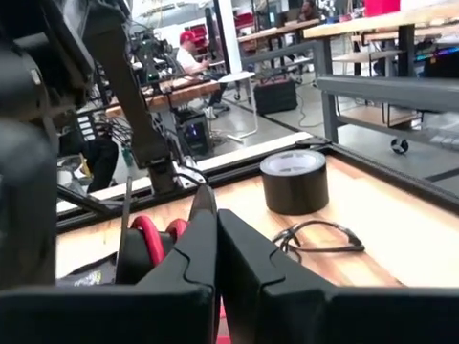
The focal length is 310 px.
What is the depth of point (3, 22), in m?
0.171
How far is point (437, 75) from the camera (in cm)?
261.0
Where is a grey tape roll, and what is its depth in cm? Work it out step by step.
Position in the image: (295, 176)
Edges: (263, 185), (326, 180)
Size in the image = √((326 − 263)² + (185 − 180)²) = 63 px
Real size ≈ 9.7 cm
Depth = focal length × real size / size in the image = 310 × 9.7 / 63 = 47.7 cm
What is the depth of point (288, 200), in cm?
49.0
